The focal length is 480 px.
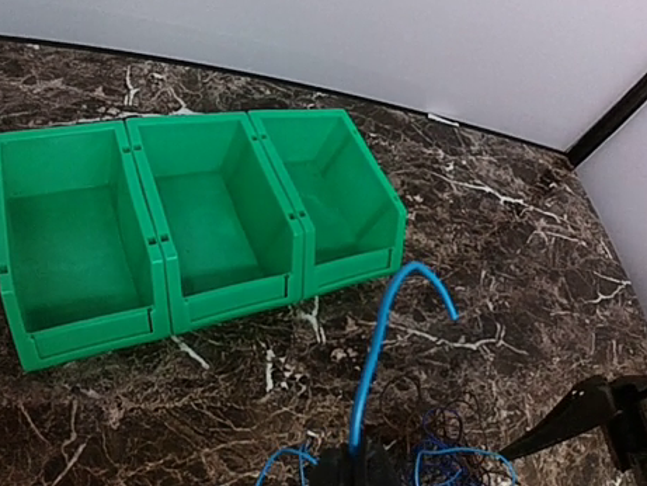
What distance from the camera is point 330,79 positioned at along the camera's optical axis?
0.68 metres

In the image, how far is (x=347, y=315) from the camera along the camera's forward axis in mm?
472

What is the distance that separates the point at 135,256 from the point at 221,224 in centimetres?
10.9

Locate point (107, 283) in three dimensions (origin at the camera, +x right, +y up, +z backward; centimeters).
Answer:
(-18.5, -3.6, -38.4)

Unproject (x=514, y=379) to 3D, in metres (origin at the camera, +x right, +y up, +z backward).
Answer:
(0.218, -0.161, -0.513)

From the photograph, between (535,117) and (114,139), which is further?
(535,117)

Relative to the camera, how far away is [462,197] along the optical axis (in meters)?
0.66

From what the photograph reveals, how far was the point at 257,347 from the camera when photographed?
416 millimetres

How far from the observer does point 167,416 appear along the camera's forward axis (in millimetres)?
351

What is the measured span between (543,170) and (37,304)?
2.638ft

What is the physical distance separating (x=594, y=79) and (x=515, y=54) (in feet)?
0.69

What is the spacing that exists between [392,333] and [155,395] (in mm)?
241

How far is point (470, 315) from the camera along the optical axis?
53.9 centimetres

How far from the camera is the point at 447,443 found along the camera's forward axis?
0.43 metres

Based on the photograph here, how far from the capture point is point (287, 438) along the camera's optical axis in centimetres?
38.1

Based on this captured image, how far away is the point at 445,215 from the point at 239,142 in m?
0.30

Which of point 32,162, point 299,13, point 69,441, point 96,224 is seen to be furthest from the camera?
point 299,13

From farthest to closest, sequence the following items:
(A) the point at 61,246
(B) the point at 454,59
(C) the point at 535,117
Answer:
(C) the point at 535,117 > (B) the point at 454,59 > (A) the point at 61,246

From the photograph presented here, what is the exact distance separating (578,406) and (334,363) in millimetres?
239

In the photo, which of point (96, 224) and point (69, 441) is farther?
point (96, 224)

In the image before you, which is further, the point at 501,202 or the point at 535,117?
the point at 535,117

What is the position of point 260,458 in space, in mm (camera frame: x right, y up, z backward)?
(-52, -174, -363)

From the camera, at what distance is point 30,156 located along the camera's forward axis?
1.147ft
